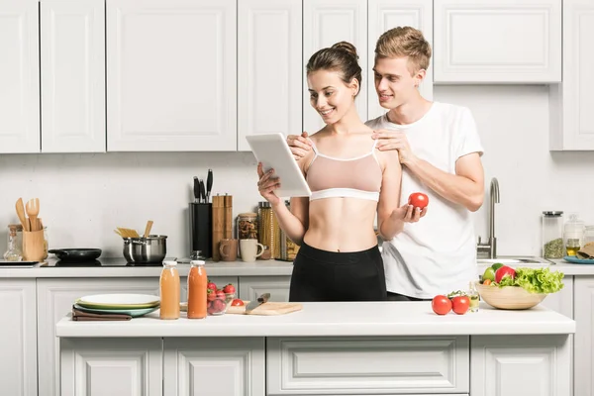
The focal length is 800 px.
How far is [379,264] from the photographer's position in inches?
118

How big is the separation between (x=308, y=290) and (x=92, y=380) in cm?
88

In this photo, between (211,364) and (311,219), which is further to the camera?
(311,219)

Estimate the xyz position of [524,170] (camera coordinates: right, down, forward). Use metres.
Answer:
(1.37, -0.16, 4.82)

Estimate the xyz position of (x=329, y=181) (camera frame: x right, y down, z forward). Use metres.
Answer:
(0.12, -0.06, 2.95)

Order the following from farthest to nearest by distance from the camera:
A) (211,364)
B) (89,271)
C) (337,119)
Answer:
(89,271)
(337,119)
(211,364)

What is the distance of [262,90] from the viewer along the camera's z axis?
440cm

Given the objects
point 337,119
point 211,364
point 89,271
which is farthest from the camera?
point 89,271

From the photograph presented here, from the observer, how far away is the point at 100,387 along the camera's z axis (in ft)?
8.14

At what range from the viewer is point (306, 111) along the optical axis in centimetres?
440

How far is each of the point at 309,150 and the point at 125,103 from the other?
68.9 inches

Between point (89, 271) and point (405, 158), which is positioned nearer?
point (405, 158)

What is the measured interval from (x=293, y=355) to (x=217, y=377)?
0.81 ft

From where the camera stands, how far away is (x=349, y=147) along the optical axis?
9.76ft

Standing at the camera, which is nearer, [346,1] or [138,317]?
[138,317]

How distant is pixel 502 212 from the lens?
15.8 feet

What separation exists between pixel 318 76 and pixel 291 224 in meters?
0.56

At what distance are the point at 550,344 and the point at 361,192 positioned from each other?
0.86 metres

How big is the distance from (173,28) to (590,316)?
2.73 metres

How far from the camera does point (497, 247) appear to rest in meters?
4.82

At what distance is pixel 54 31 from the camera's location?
440 centimetres

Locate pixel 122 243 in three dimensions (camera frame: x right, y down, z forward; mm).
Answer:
(-1044, 269, 4785)

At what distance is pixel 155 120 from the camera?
14.5ft
